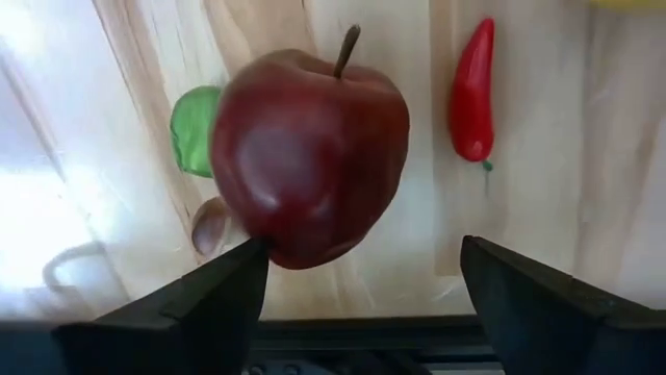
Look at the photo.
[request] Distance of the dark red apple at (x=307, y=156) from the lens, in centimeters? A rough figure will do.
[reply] About 9 centimeters
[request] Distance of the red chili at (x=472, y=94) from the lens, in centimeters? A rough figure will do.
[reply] About 13 centimeters
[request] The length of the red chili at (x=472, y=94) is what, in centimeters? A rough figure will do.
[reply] About 5 centimeters
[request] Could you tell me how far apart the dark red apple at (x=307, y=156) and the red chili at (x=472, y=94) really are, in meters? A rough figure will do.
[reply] About 0.07 meters
